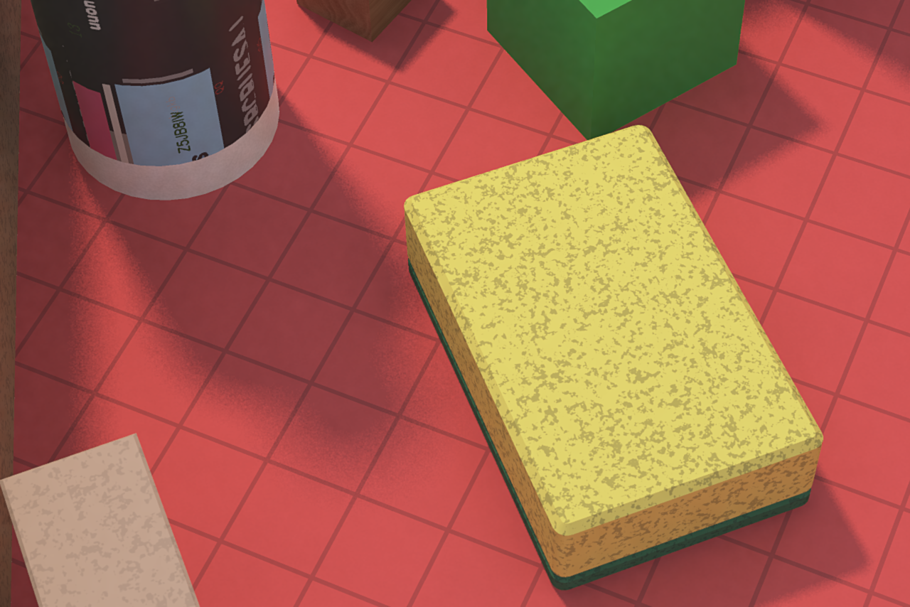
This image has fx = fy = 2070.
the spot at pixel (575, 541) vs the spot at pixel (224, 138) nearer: spot at pixel (575, 541)
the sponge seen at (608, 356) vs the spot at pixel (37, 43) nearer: sponge seen at (608, 356)
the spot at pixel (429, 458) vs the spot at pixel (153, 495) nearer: spot at pixel (153, 495)
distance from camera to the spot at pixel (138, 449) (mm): 437
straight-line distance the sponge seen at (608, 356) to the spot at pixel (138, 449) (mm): 121
